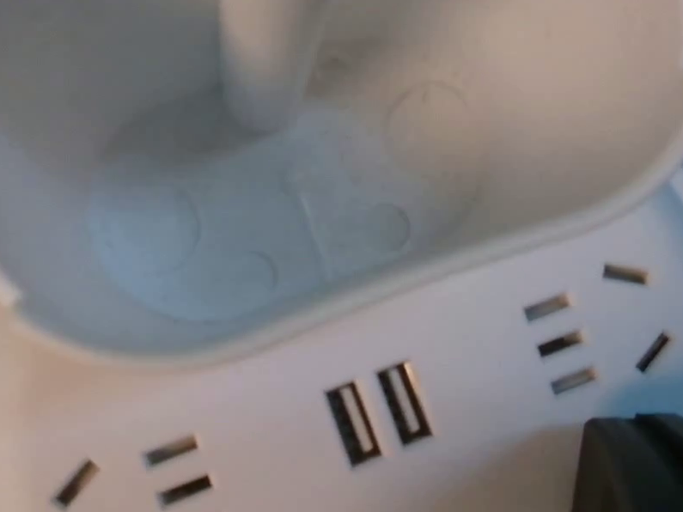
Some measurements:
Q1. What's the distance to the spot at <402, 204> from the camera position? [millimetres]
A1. about 130 millimetres

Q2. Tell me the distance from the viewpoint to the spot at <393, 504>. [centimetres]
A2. about 11.8 centimetres

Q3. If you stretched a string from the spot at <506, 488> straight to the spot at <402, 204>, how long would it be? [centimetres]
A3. about 4.9 centimetres

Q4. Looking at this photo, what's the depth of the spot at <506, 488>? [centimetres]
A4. about 12.0 centimetres

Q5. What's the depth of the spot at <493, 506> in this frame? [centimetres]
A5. about 12.0 centimetres

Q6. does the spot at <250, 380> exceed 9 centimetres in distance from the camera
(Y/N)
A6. Y

